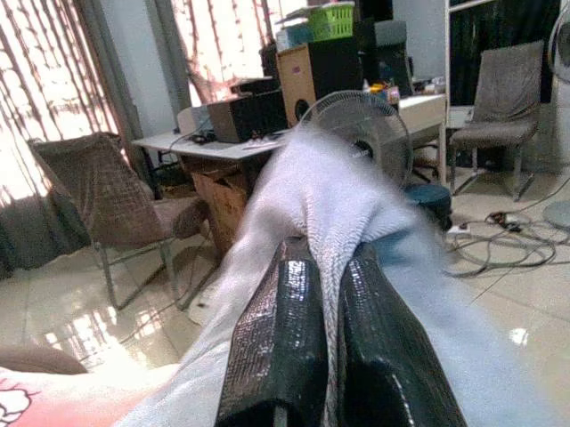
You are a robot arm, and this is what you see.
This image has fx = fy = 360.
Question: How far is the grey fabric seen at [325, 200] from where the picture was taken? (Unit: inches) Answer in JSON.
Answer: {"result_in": 3.8}

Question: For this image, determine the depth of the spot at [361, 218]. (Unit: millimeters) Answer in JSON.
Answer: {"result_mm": 90}

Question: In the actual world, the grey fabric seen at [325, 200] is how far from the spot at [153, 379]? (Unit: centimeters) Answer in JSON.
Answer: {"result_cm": 57.4}

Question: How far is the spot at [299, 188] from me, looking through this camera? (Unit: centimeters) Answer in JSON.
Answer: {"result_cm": 10.9}

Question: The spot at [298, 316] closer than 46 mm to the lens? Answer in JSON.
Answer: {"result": false}

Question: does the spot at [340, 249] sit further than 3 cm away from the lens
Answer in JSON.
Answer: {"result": true}

